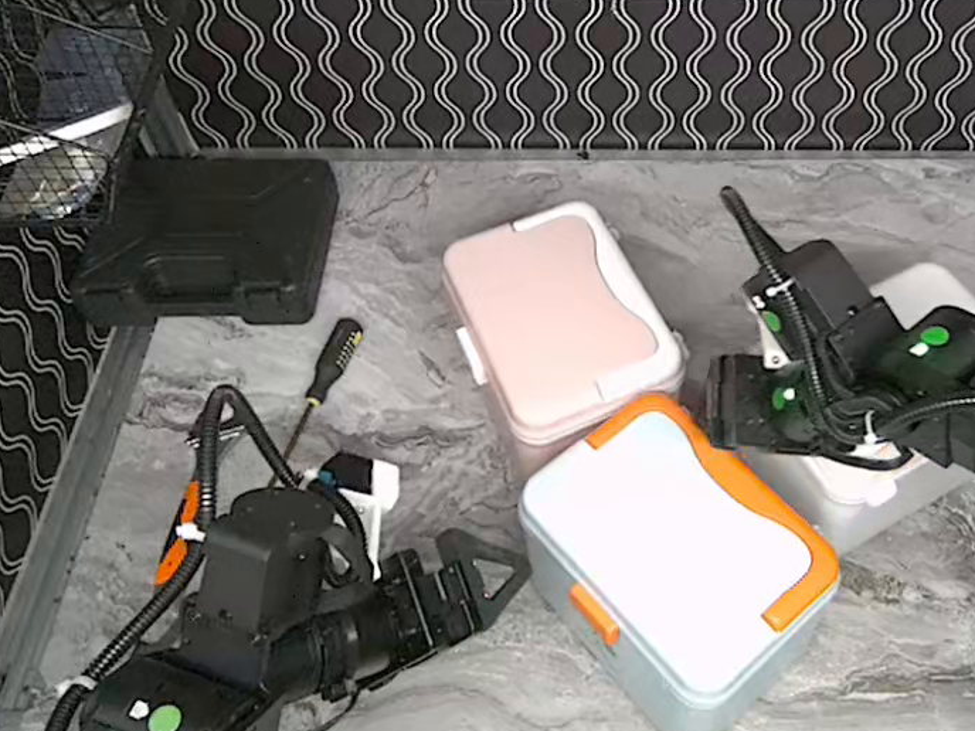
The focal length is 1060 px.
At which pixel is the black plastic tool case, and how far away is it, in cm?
(258, 234), 109.3 cm
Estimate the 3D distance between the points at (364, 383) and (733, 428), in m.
0.449
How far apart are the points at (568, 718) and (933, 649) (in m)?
0.305
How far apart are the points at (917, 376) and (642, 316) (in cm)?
35.0
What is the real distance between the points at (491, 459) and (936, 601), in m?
0.415
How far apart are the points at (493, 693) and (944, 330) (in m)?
0.493
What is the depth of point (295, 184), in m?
1.129
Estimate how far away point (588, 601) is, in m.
0.758
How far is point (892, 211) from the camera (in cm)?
118.8
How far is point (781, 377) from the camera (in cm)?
73.4
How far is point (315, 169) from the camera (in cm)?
114.8
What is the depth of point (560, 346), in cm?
88.3
